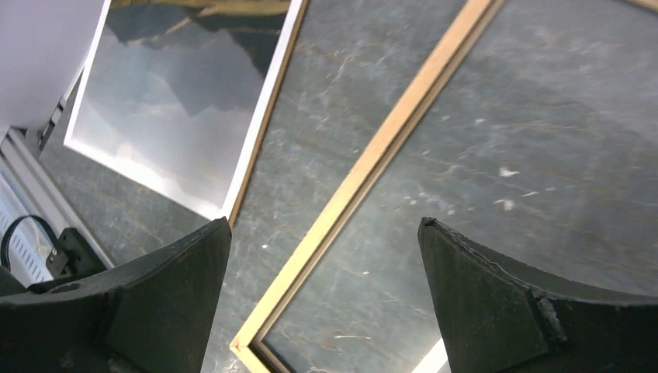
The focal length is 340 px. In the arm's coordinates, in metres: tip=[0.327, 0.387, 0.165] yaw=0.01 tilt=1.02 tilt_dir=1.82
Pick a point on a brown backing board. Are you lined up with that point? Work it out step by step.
Brown backing board: at (444, 60)
Where the gripper would land if lowered vertically: (388, 222)
Offset right in the image ≈ 0.051 m
Offset up in the image ≈ 0.132 m
Image right, in the arm's axes = (cos(yaw), sin(yaw)) = (cos(0.01), sin(0.01)) = (1.000, 0.010)
Image up, in the arm's axes = (-sin(yaw), cos(yaw)) = (-0.010, 1.000)
Move = offset right × image right + offset up × image up = 0.051 × (1.000, 0.010) + 0.132 × (-0.010, 1.000) = (0.050, 0.133) m
Target = tip + move = (0.327, 0.387) + (0.050, 0.133) = (0.377, 0.520) m
Distance to move = √(0.050² + 0.133²) = 0.142 m
Lined up (within 0.02 m)? 0.142 ≥ 0.02, so no
